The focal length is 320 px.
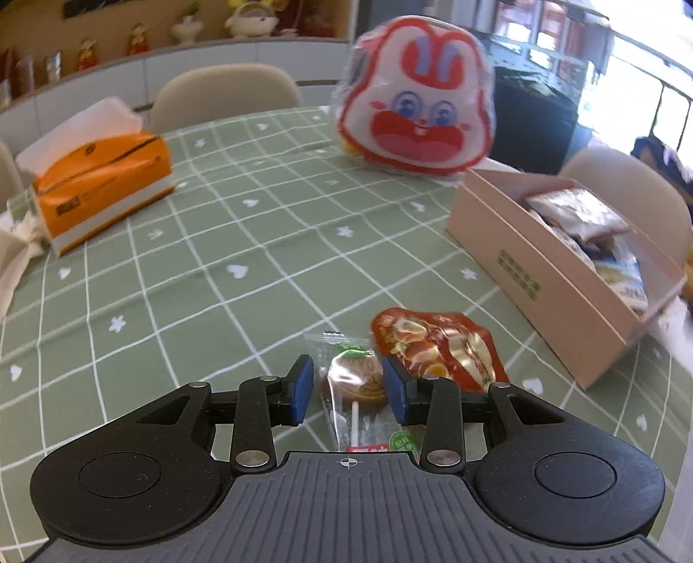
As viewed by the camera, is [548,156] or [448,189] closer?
[448,189]

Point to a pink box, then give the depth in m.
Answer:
[542, 277], 0.200 m

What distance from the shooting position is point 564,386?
0.570 feet

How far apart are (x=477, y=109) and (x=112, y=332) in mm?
448

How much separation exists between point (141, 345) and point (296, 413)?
133 mm

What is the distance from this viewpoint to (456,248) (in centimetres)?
27.7

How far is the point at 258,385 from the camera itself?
9.5cm

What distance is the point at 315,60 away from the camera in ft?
3.526

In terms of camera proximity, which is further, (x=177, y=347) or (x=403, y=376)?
(x=177, y=347)

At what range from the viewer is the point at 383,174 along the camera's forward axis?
0.383 metres

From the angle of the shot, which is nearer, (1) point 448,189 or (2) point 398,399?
(2) point 398,399

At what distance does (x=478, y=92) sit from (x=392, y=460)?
16.75 inches

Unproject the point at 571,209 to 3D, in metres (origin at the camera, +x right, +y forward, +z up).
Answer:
(0.219, 0.256, 0.076)

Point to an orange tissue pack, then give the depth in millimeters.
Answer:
(100, 173), 228 millimeters

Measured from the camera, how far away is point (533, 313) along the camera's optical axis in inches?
8.31

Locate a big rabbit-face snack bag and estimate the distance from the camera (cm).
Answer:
(416, 98), 32.6 cm

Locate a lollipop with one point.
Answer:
(355, 386)

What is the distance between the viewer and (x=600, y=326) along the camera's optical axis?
15.7 centimetres

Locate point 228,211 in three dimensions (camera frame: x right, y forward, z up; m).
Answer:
(-0.113, 0.288, 0.071)

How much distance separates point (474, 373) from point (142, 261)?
0.250m

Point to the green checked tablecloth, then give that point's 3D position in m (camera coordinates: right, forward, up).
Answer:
[225, 260], at (-0.093, 0.236, 0.020)

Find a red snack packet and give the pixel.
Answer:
[438,347]

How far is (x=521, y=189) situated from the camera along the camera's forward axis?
294 mm
